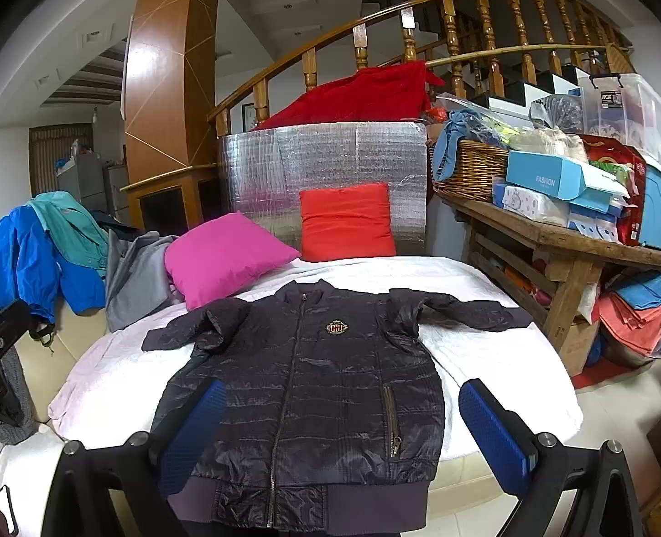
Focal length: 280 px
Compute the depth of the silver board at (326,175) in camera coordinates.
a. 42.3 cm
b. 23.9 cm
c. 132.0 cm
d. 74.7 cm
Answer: c. 132.0 cm
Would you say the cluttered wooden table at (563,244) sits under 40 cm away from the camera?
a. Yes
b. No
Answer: b. No
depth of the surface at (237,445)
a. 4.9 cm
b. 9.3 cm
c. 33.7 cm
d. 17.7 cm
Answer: c. 33.7 cm
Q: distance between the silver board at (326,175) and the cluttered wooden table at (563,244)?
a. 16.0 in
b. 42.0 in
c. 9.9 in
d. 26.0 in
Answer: b. 42.0 in
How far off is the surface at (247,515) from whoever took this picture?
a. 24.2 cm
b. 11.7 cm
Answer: a. 24.2 cm
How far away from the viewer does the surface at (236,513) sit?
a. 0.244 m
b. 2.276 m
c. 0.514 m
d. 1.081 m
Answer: a. 0.244 m
